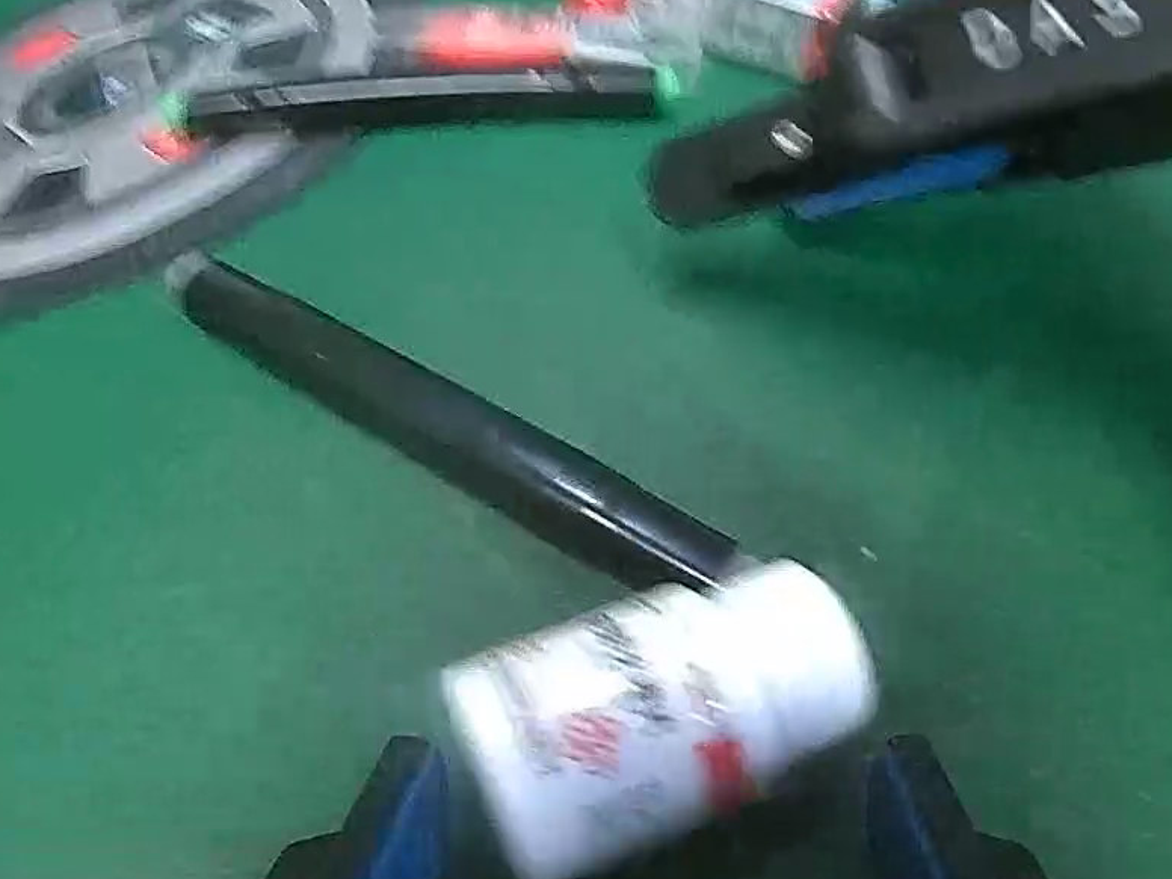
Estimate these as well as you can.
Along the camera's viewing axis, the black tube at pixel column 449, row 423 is 17 cm out.
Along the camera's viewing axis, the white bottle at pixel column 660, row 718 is 12 cm out.
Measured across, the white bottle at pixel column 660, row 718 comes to 3 cm.
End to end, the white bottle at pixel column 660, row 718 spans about 6 cm.
